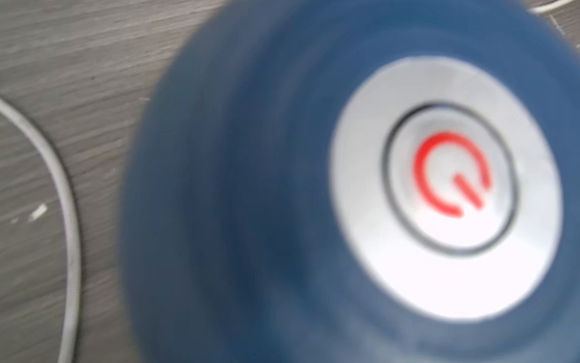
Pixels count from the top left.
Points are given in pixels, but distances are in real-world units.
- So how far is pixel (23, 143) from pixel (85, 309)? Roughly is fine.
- 7 cm
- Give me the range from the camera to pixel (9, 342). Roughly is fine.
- 12 cm
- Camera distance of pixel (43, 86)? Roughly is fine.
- 15 cm
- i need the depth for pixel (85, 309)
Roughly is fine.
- 13 cm
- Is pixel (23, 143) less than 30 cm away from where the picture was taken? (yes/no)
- yes
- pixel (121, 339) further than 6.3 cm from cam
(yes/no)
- yes
